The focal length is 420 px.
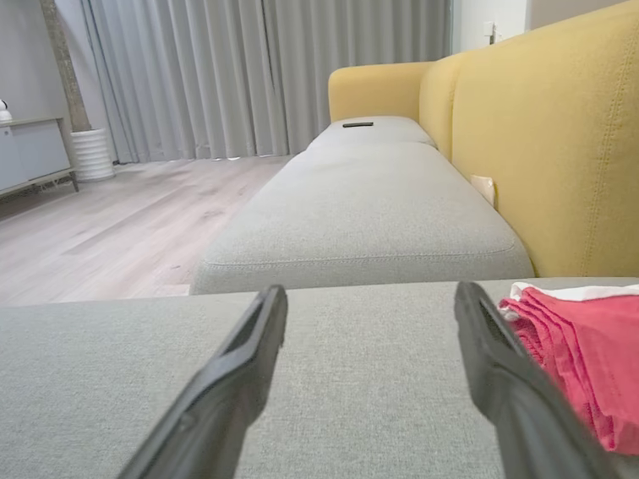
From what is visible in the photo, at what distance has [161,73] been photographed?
3.756m

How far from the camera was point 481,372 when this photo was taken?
8.0 cm

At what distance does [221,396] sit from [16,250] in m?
2.245

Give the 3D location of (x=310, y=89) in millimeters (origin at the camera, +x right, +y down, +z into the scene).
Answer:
(-66, -1275, 3649)

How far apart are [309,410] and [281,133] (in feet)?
12.134

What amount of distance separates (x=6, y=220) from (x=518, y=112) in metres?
2.692

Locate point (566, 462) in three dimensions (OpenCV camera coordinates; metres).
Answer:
(0.036, 0.033, 0.055)

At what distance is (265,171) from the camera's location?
311.6 cm

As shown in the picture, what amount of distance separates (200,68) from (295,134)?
0.937 meters

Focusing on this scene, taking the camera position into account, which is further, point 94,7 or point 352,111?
point 94,7

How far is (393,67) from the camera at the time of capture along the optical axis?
2754mm

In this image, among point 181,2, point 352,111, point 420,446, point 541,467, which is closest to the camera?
point 541,467

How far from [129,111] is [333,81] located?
80.67 inches

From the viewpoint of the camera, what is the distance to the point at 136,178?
330.9 cm

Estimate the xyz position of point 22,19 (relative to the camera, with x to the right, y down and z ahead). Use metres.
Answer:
(-2.005, -1.487, 3.058)

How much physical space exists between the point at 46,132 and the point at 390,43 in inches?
99.81

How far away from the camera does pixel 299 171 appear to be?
1.160 m

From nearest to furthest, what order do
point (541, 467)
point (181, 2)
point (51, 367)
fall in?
point (541, 467) → point (51, 367) → point (181, 2)

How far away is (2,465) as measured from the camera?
10.29 inches

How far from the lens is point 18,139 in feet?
8.364

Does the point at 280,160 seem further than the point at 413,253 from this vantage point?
Yes

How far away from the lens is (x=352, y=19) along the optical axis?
11.240ft
